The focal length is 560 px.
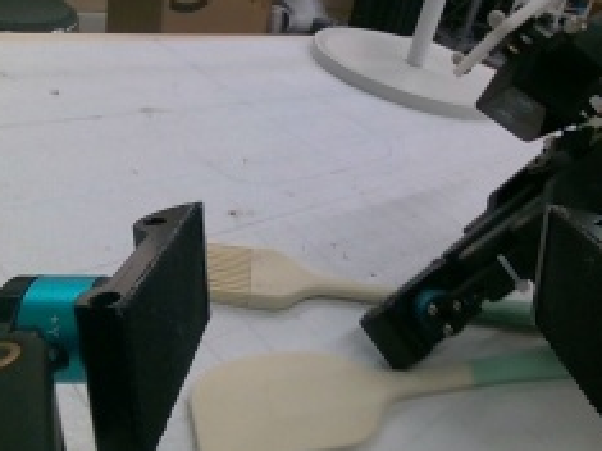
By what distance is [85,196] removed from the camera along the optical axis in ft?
0.854

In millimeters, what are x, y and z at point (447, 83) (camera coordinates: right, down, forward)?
(139, -135, 522)

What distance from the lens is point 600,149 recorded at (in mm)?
181

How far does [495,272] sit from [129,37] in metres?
0.379

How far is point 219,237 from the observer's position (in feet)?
0.843

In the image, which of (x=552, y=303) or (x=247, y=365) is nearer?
(x=552, y=303)

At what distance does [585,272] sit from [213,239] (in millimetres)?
188

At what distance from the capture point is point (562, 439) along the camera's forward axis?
201mm

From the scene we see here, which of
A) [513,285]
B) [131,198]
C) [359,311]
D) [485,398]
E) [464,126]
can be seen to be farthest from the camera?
[464,126]

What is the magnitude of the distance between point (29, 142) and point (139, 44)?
7.44 inches

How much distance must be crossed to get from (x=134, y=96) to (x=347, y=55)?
232 mm

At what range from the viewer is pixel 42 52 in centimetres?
39.2

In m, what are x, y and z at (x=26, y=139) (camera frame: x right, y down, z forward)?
(-0.141, -0.045, 0.291)

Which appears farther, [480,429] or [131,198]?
[131,198]

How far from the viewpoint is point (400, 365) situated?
207 mm

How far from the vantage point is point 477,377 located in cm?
21.7

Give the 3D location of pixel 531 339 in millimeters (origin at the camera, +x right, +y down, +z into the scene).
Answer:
(104, 51, 246)

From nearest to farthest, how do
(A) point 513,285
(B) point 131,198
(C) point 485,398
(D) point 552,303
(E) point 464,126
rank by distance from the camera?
(D) point 552,303, (A) point 513,285, (C) point 485,398, (B) point 131,198, (E) point 464,126

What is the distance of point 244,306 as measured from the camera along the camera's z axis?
0.728 ft

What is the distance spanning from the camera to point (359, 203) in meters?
0.313

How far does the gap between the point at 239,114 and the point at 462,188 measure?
0.515ft

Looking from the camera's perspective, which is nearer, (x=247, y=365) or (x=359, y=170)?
(x=247, y=365)

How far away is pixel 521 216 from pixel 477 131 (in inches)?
11.33
